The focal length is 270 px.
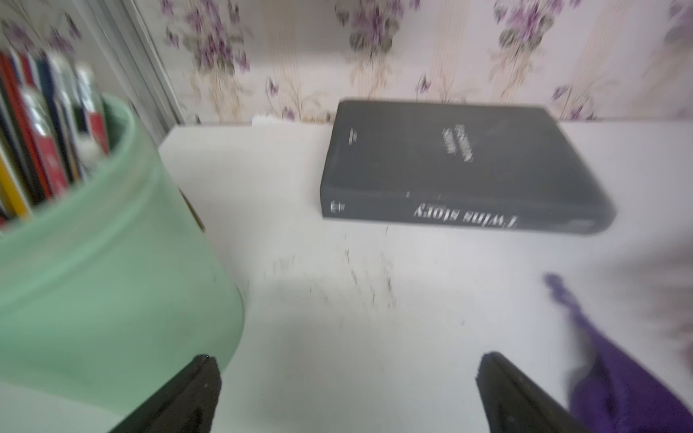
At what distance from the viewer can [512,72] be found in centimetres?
40.0

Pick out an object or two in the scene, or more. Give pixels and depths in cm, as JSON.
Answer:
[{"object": "green pencil cup", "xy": [93, 287], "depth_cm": 11.1}, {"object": "dark book", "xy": [451, 162], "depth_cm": 28.4}]

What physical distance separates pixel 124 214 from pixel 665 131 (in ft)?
2.058

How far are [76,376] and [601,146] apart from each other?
0.551m

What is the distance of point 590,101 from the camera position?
0.427 metres

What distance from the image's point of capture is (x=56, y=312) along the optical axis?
0.339ft

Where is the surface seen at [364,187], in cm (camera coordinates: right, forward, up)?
(1.8, 26.2, 2.6)

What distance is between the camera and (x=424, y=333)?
8.47 inches

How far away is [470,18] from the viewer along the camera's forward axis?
35.8cm

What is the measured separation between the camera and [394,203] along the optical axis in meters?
0.258

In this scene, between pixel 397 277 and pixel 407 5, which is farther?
pixel 407 5

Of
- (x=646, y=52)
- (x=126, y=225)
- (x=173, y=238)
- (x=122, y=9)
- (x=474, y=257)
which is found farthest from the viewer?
(x=646, y=52)

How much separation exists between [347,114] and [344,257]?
7.08 inches

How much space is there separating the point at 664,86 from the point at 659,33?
91mm

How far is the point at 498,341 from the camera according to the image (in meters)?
0.209

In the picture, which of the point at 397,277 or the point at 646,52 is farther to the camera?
the point at 646,52

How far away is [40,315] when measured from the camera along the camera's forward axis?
0.100m

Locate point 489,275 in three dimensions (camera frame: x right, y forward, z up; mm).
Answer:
(129, 244, -50)
